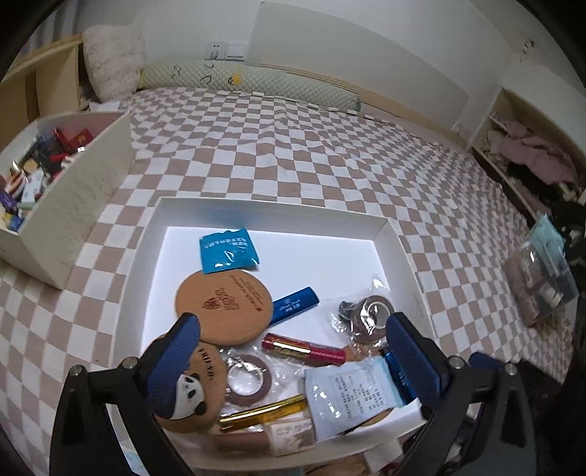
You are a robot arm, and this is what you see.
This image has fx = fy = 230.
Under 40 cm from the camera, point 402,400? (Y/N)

Y

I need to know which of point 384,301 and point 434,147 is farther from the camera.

Point 434,147 sits farther back.

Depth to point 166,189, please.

Somewhere near 30.7 cm.

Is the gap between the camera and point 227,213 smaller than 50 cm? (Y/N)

Y

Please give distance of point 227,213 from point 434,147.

Around 99.9 cm.

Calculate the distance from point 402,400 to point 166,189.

That's roughly 41.9 cm.

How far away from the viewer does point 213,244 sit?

Maybe 25.6 cm.

